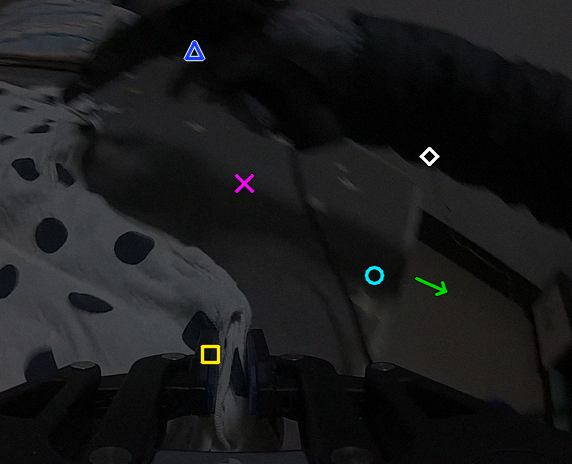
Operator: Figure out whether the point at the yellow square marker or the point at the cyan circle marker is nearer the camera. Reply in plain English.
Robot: the point at the yellow square marker
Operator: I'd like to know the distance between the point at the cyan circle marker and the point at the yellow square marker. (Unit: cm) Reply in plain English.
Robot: Best guess: 22.2 centimetres.
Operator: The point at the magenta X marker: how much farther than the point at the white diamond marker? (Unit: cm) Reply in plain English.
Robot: The point at the magenta X marker is 6.3 centimetres farther back.
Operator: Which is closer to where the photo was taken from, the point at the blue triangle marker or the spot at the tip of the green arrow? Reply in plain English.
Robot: The point at the blue triangle marker is closer to the camera.
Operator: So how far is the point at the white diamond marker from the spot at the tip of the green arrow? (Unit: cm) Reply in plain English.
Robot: About 147.6 centimetres.
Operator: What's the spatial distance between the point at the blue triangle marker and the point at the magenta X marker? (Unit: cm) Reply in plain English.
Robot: About 14.4 centimetres apart.
